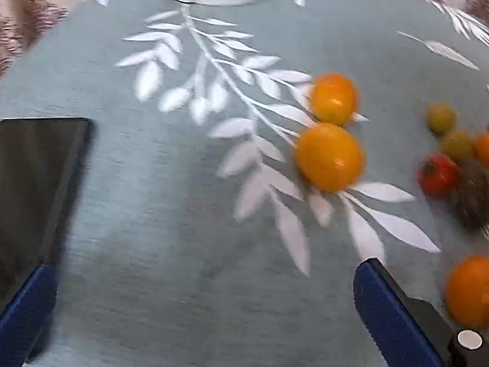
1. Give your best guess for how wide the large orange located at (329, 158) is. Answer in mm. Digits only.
42
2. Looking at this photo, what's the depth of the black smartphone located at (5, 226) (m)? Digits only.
0.17
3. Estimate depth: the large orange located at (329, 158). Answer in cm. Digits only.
20
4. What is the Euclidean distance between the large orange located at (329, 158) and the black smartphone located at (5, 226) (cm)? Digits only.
18
